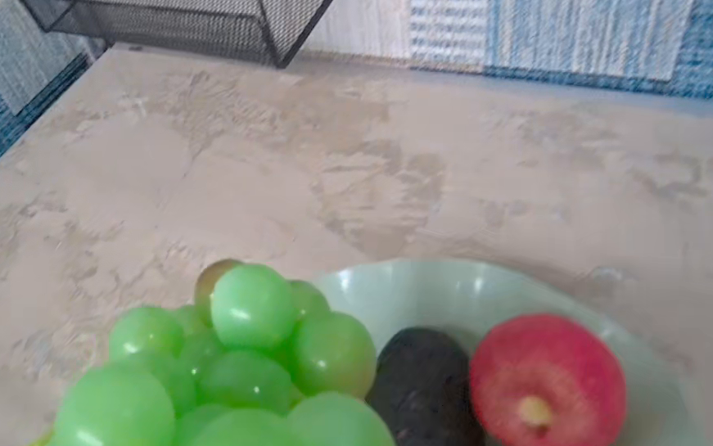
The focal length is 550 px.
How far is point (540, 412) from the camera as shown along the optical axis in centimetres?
24.9

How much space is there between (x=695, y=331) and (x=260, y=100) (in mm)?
376

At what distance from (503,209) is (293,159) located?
0.561 feet

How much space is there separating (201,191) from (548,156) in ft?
0.885

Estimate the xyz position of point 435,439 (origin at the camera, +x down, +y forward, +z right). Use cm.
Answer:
(9.3, 26.4, 3.2)

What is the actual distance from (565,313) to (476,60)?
0.297 meters

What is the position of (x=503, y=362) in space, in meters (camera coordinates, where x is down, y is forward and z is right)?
(0.057, 0.257, 0.059)

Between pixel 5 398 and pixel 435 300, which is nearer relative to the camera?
pixel 435 300

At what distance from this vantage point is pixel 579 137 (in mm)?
447

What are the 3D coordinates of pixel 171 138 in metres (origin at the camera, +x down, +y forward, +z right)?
(-0.079, 0.530, -0.187)

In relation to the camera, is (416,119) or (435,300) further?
(416,119)

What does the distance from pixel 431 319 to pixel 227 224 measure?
197 mm

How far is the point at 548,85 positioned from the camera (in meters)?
0.509

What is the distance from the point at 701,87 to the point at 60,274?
1.692 ft

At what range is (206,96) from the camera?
0.563m

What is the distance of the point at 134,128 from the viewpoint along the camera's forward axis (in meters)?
0.553

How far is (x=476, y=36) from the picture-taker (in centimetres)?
51.9

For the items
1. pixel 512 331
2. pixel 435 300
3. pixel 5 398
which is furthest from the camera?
pixel 5 398

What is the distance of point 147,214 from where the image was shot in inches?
18.27

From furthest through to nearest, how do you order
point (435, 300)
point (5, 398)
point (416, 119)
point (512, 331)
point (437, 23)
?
1. point (437, 23)
2. point (416, 119)
3. point (5, 398)
4. point (435, 300)
5. point (512, 331)

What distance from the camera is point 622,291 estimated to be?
1.196 ft

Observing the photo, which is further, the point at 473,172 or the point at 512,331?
the point at 473,172

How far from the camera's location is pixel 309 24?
1.495 feet
